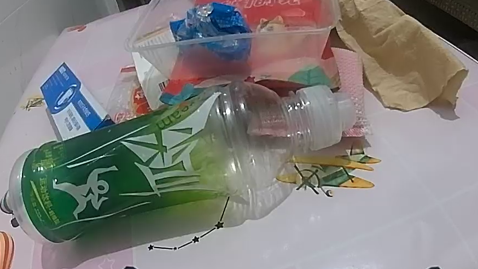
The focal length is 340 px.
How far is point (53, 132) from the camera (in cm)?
31.1
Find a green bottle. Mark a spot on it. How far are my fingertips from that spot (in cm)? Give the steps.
Where the fingertips would meet: pixel (277, 268), depth ≈ 13.1 cm
Green bottle: pixel (223, 141), depth ≈ 18.2 cm
Ahead = object depth − fingertip depth = 18.2 − 13.1 = 5.1 cm
Right of the fingertips ≈ -2.9 cm
Down from the fingertips ≈ -5.6 cm
Straight-line distance = √(ahead² + right² + down²) = √(5.1² + (-2.9)² + (-5.6)²) = 8.1 cm
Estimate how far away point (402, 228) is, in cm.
18.8
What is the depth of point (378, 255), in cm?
17.9
